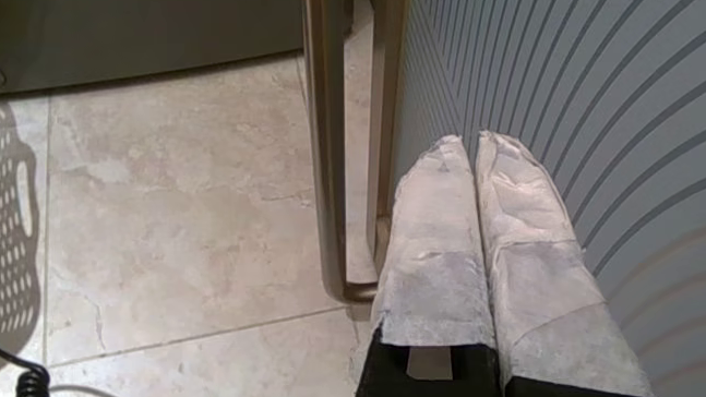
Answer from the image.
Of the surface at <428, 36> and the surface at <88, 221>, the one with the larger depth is the surface at <88, 221>.
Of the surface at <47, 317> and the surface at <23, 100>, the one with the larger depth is the surface at <23, 100>.
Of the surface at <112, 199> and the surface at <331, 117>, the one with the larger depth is the surface at <112, 199>.
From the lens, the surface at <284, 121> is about 941 mm away.
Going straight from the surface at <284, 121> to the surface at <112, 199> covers 232 mm.
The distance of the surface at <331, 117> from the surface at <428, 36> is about 97 mm.
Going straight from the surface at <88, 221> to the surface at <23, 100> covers 210 mm.
